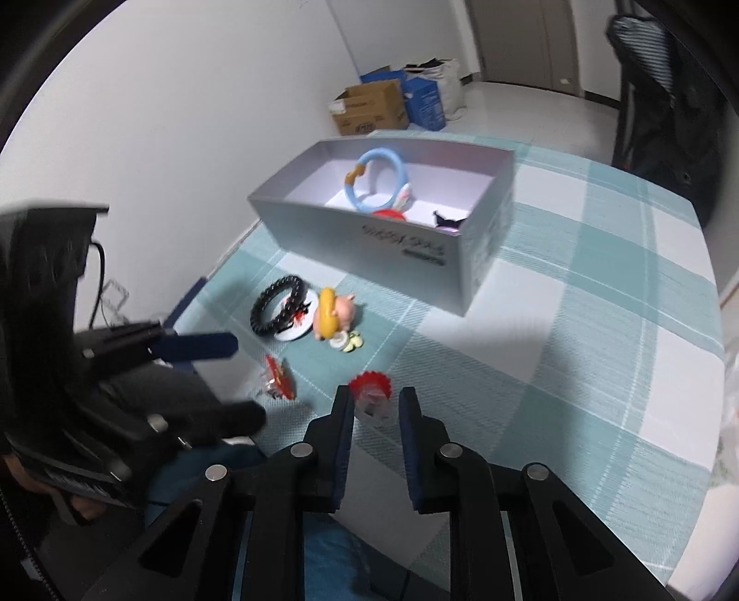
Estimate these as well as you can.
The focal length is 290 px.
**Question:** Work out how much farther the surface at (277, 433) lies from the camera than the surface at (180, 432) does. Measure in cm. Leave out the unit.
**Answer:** 6.8

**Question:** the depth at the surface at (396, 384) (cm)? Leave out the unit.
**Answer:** 15.2

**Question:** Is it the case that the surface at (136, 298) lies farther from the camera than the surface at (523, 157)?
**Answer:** Yes

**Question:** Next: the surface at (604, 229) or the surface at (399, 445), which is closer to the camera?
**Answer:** surface at (399, 445)

